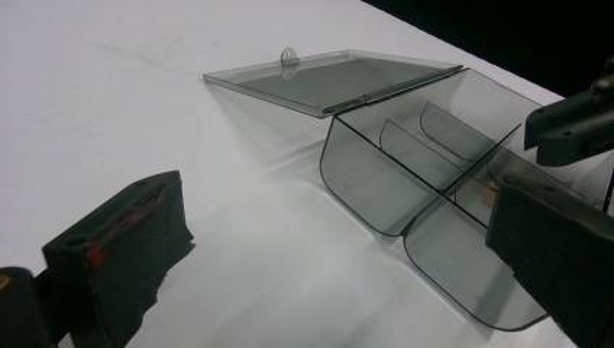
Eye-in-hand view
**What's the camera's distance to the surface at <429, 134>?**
257 millimetres.

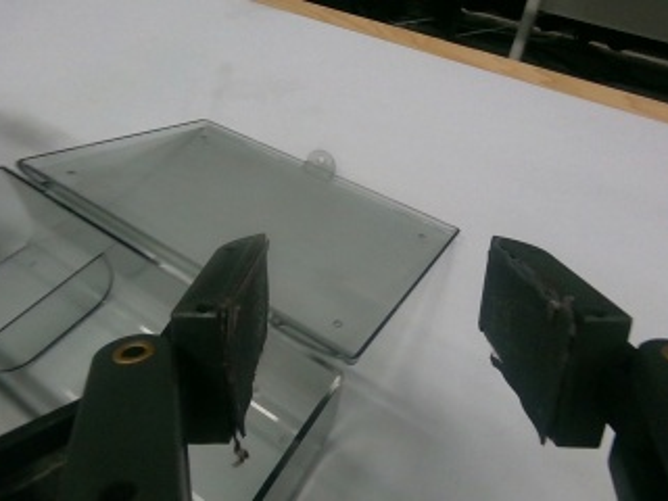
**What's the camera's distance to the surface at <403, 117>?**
323 millimetres.

